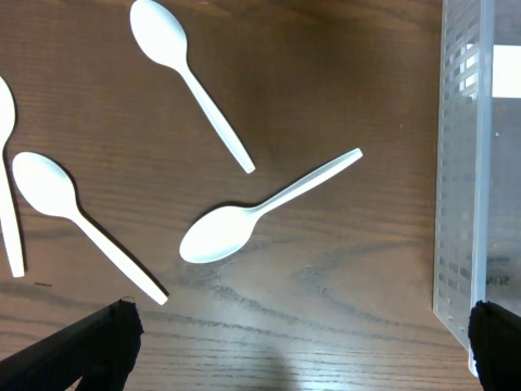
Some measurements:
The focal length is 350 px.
The off-center distance of the white spoon located at (x=43, y=183) from the gripper centerline is twenty-one centimetres left.
The forward offset of the white spoon located at (x=43, y=183) from the gripper's fingertips along the gripper's pointing direction is nineteen centimetres.
